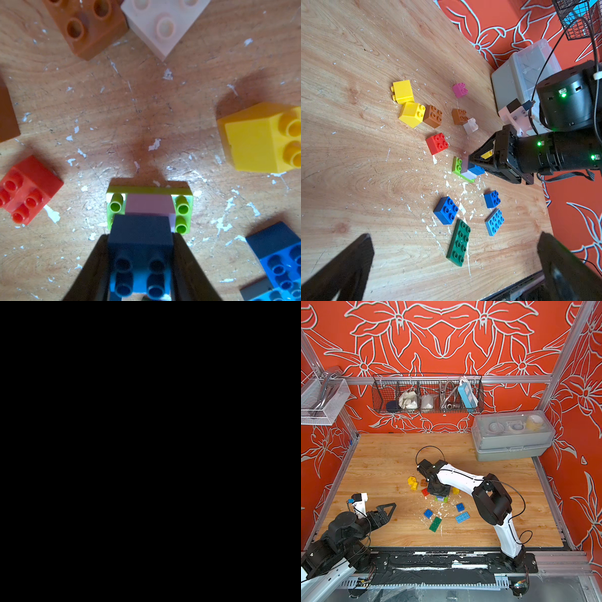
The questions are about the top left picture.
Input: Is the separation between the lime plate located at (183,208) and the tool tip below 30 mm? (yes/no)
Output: No.
